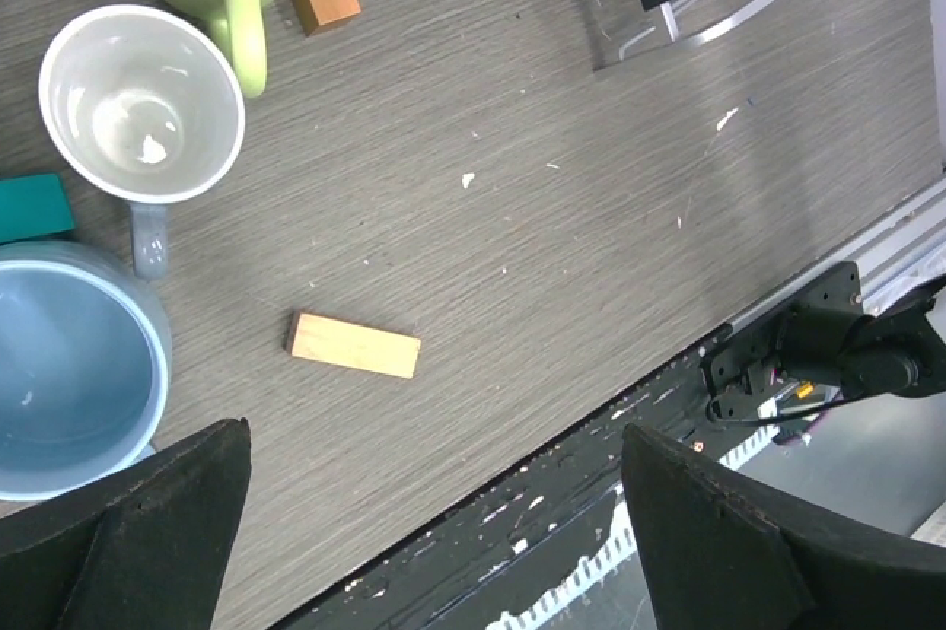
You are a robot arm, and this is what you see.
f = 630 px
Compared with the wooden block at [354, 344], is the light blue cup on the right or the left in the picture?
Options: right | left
left
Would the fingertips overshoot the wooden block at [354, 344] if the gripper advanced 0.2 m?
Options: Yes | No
Yes
